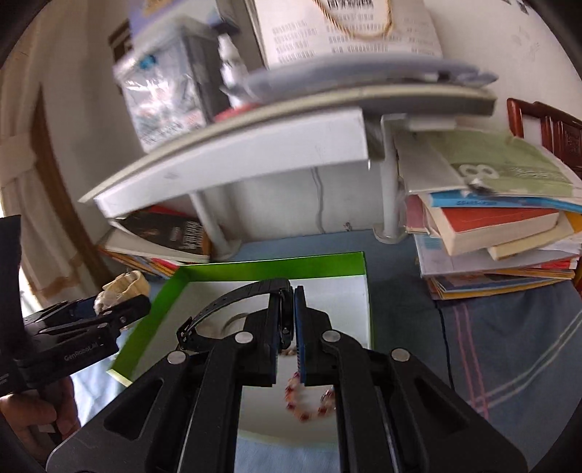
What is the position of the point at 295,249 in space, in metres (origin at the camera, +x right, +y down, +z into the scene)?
(0.016, 0.026, 0.440)

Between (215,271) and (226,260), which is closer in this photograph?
(215,271)

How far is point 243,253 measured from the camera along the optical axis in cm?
46.3

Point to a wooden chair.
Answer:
[553, 127]

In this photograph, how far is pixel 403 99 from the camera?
92 mm

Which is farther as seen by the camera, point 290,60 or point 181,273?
point 181,273

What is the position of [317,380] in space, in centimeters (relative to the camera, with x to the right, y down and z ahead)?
(1.0, 4.7, 6.2)

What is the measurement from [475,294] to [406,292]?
95mm

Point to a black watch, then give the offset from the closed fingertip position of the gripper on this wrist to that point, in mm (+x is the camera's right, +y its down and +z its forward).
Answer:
[248,290], offset (-24, -6, -4)

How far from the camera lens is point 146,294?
166mm

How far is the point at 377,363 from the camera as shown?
0.064 m

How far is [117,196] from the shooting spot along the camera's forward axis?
0.156 meters

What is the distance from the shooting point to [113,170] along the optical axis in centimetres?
46.6

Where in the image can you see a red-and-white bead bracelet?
(309, 400)

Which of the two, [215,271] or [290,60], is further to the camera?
[215,271]

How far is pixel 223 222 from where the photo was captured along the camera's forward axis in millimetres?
474

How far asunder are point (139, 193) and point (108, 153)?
1.685 feet

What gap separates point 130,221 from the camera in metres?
0.394

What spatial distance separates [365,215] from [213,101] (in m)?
0.340

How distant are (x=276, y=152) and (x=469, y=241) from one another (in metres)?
0.173
